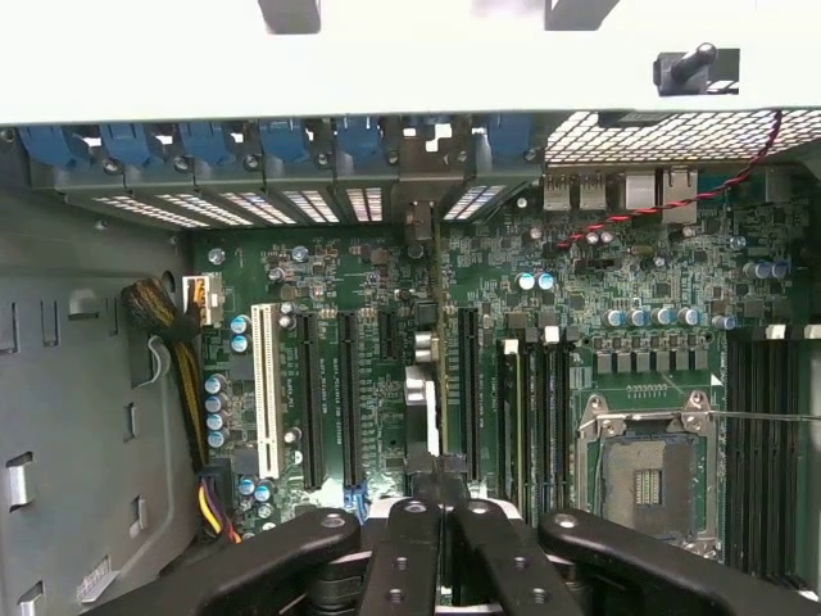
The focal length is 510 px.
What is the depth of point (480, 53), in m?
0.107
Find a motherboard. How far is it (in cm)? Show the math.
Position in the image: (500, 347)
Endpoints: (208, 398), (731, 367)
Apparent size = √((731 - 208)² + (398 - 367)²) = 524 px
True size ≈ 27.3 cm
Depth = focal length × true size / apparent size = 510 × 27.3 / 524 = 26.6 cm
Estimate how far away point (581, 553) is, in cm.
9.4
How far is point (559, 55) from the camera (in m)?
0.108
